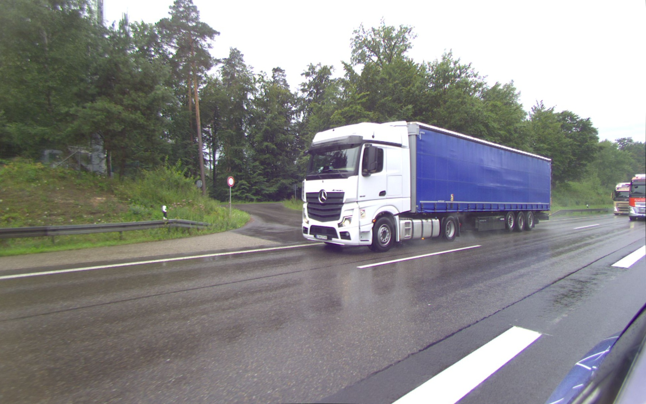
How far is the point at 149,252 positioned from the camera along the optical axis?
9.67 meters

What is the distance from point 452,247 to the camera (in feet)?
34.6

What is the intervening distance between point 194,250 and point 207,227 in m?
5.89

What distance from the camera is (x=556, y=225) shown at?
1985 centimetres

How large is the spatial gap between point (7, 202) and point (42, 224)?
141 cm

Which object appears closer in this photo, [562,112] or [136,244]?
[136,244]

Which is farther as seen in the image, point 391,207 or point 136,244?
point 136,244

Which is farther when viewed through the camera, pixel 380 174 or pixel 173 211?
pixel 173 211

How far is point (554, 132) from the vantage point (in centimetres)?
5089

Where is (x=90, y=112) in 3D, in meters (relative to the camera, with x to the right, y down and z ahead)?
(-9.08, -3.27, 13.30)

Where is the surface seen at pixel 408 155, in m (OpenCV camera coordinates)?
(2.86, -1.31, 10.62)

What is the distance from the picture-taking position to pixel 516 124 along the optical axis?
135ft

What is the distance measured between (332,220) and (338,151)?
2.87 meters

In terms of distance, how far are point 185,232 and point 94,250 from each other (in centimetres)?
418

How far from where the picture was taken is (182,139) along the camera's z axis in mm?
61691

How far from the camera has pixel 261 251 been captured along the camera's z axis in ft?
31.6

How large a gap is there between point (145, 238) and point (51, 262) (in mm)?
4507

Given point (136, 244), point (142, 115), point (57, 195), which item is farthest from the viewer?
point (142, 115)

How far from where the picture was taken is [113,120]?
14.3m

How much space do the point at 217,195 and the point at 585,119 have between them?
64223 mm

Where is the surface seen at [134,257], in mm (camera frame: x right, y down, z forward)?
(-4859, 1514, 8810)

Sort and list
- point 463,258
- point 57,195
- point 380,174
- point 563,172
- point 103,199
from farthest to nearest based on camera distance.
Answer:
1. point 563,172
2. point 103,199
3. point 57,195
4. point 380,174
5. point 463,258

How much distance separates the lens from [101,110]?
14.0 m
